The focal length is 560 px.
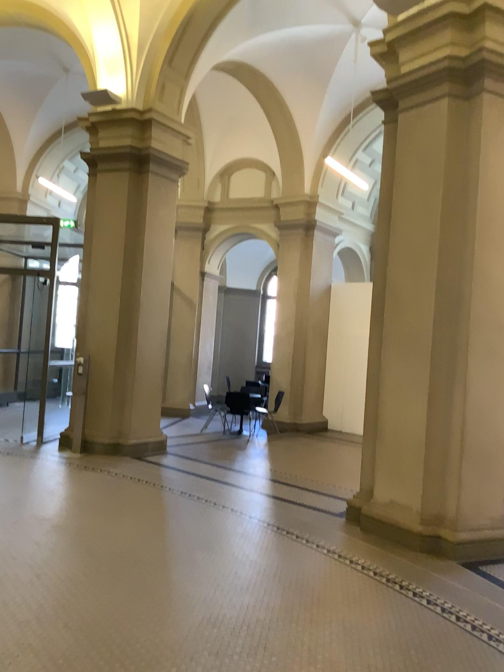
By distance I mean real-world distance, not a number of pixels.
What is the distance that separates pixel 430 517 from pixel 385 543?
1.49 feet

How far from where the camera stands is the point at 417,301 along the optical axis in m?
5.00

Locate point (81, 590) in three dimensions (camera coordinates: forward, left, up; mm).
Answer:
(3479, 1055, -1630)

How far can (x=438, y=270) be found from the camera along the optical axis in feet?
16.1

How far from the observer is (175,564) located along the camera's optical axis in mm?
3996

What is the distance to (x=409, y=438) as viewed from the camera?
16.2 feet

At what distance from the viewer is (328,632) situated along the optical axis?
3.21 m

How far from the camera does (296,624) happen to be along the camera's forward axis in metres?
3.27

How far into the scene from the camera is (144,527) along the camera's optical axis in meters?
4.68

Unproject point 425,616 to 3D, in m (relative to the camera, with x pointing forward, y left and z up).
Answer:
(3.50, -1.09, -1.81)

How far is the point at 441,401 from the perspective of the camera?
4820mm

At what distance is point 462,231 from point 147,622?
384 cm

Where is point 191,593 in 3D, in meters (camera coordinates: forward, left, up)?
(3.56, 0.38, -1.68)

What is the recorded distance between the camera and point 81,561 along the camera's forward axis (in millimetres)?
3916
